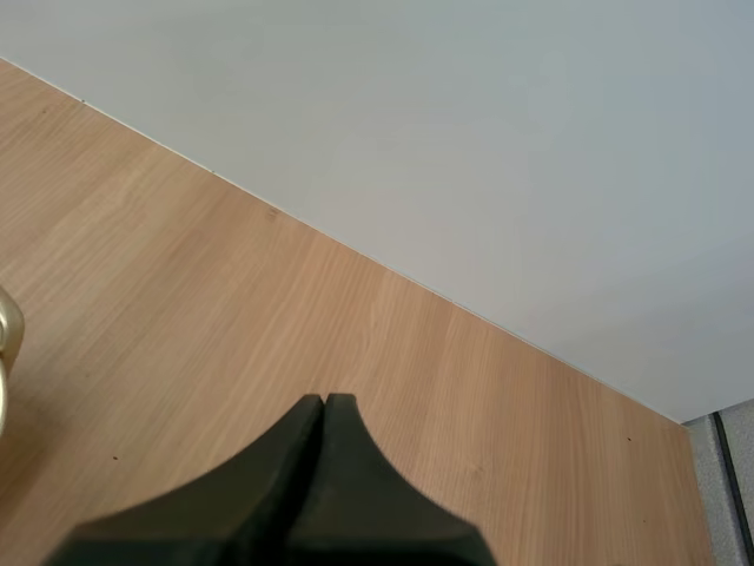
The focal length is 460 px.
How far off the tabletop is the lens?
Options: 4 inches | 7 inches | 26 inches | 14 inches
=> 14 inches
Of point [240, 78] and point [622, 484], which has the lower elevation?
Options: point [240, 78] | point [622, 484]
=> point [622, 484]
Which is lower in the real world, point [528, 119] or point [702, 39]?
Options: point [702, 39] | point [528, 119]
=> point [528, 119]
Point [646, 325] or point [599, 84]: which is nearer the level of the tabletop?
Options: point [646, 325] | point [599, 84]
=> point [646, 325]
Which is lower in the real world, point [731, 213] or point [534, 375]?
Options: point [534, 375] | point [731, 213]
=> point [534, 375]
